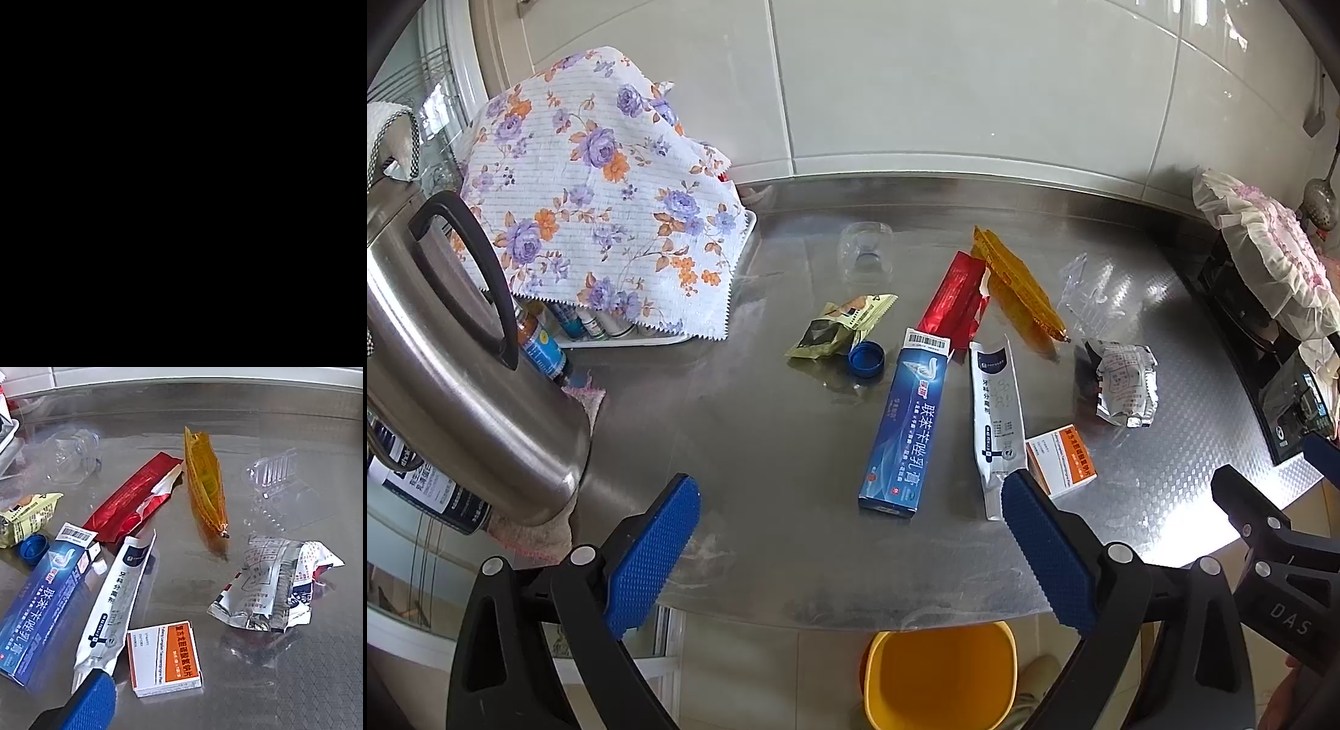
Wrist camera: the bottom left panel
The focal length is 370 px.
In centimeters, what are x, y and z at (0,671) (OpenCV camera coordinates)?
(-15.2, 9.4, 26.0)

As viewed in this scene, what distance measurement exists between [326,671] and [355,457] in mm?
309

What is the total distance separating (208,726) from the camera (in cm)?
23.7

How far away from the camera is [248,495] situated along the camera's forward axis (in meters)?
0.394

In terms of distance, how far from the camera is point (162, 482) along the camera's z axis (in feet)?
1.311

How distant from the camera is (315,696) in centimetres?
24.0

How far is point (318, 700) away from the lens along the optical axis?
0.237m

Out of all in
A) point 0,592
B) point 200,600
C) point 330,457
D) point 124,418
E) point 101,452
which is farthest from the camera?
point 124,418

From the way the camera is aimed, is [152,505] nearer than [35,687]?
No

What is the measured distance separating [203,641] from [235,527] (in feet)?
0.422

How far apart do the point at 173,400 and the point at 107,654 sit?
41.0cm

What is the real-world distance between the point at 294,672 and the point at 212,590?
0.100 metres

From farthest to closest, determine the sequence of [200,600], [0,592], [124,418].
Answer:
[124,418], [0,592], [200,600]

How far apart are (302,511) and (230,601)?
157 mm

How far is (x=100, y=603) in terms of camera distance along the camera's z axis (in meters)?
0.307

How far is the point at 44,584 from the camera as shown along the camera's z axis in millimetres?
304

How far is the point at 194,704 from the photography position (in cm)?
24.9

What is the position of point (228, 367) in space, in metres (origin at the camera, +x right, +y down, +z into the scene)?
(0.058, -0.269, 0.495)

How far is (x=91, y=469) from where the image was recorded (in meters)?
0.456

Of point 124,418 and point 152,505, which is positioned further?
point 124,418

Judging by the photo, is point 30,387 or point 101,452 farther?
point 30,387

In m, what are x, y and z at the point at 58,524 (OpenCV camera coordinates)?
(-0.138, -0.027, 0.392)

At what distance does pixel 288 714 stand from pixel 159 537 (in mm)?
207
